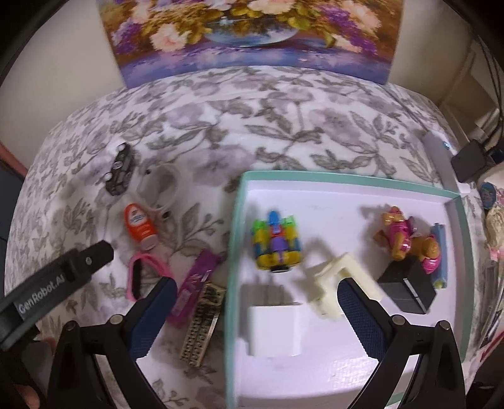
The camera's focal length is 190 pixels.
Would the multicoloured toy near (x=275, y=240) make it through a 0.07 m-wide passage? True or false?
true
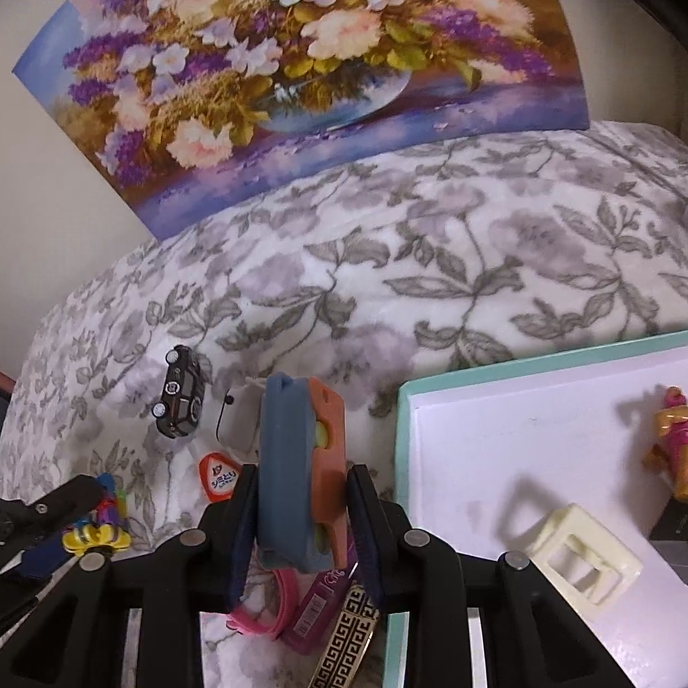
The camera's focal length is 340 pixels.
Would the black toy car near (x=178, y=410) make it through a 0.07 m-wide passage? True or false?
true
